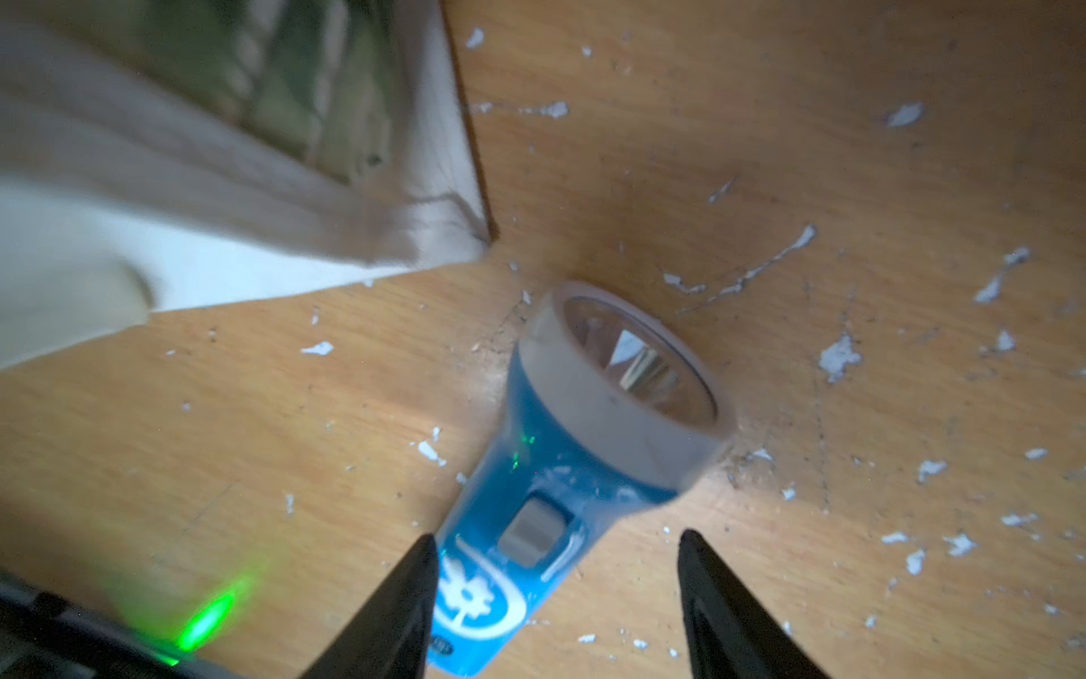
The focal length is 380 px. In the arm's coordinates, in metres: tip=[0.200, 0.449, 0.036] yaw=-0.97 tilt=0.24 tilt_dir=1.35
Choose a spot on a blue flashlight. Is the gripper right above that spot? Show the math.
Blue flashlight: pixel (587, 454)
Spot straight below the gripper: (564, 558)
Gap right in the image ≈ 0.005 m
Gap up in the image ≈ 0.041 m
Image right, in the arm's axes = (cos(yaw), sin(yaw)) = (cos(-0.97), sin(-0.97)) = (0.565, -0.825)
Image up, in the arm's axes = (-sin(yaw), cos(yaw)) = (0.825, 0.565)
Move = gap right × image right + gap up × image up = 0.005 × (0.565, -0.825) + 0.041 × (0.825, 0.565) = (0.037, 0.019) m
New position = tip + move = (0.200, 0.449) + (0.037, 0.019) = (0.237, 0.468) m
Length of the move = √(0.037² + 0.019²) = 0.042 m
Lined up (within 0.02 m)? 0.042 ≥ 0.02, so no
